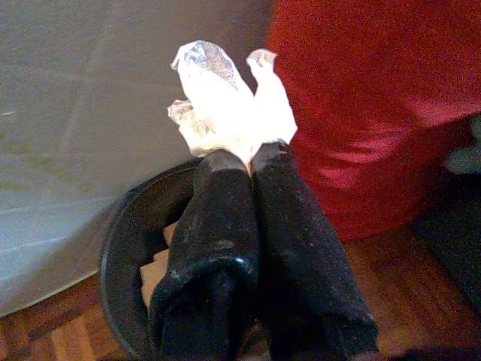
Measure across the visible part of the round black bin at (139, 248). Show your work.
Real span ≈ 23.2 cm
Opposite edges: (117, 339), (159, 174)
Span in the image = √((159 − 117)² + (339 − 174)²) = 170 px
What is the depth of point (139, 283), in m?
0.495
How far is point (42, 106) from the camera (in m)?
0.249
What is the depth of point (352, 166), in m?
0.325
